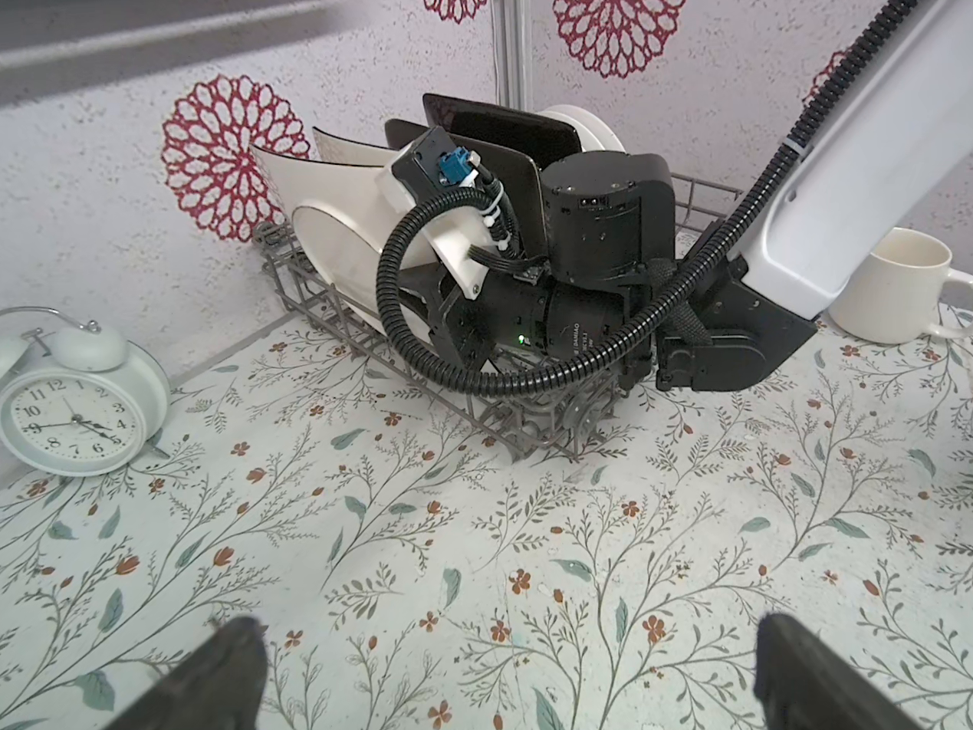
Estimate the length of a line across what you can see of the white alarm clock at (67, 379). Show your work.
True size ≈ 13.1 cm
Opposite edges: (14, 454), (105, 327)
Size in the image = √((105 − 14)² + (454 − 327)²) = 156 px
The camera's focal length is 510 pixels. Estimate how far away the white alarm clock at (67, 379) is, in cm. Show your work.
Depth = focal length × true size / size in the image = 510 × 13.1 / 156 = 42.8 cm
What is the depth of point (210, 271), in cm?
60.4
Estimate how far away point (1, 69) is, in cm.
41.8
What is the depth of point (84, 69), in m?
0.46
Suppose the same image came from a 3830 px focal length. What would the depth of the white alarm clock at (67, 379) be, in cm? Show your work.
Depth = focal length × true size / size in the image = 3830 × 13.1 / 156 = 321.6 cm
